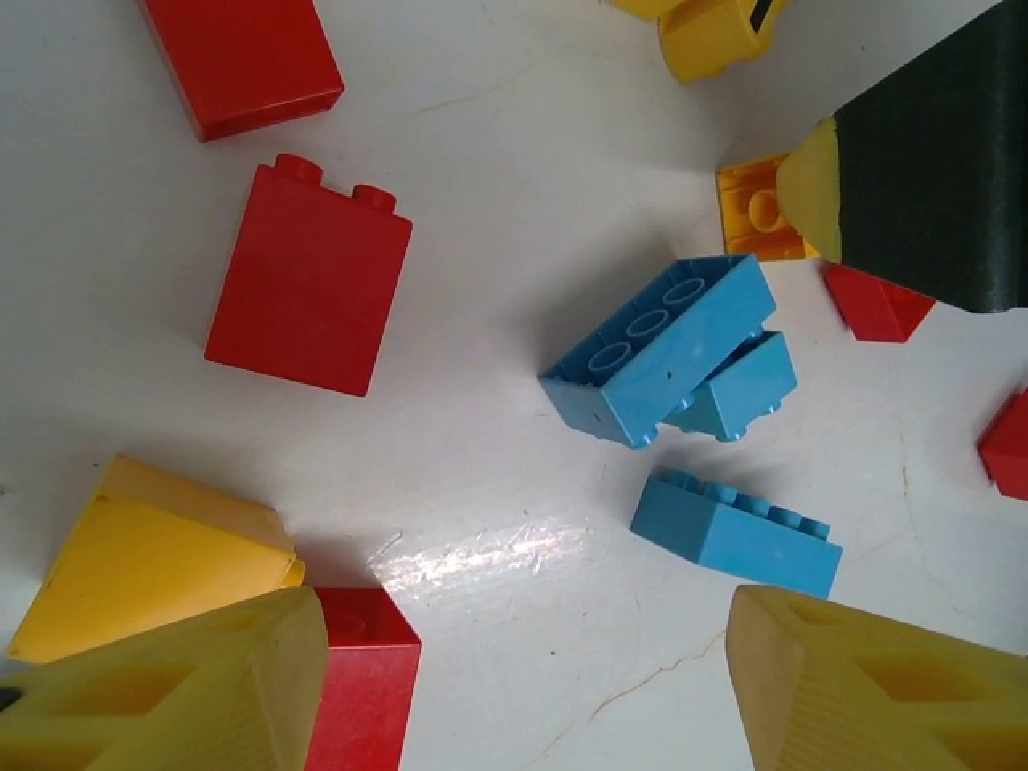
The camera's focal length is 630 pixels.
Someone sees this photo reflected in a mirror. Which half, left or right, should they look at to find the yellow brick at (163, 550)? right
Suppose the image is a map with north at the top. Is the light blue brick at (747, 389) north of the yellow brick at (163, 550)? yes
Assuming the yellow brick at (163, 550) and the light blue brick at (747, 389) were identical in real size, which would cover fewer pixels, the yellow brick at (163, 550) or the light blue brick at (747, 389)? the light blue brick
Suppose the camera faces due south. Is the light blue brick at (747, 389) on the west or east side of the yellow brick at (163, 550)? west
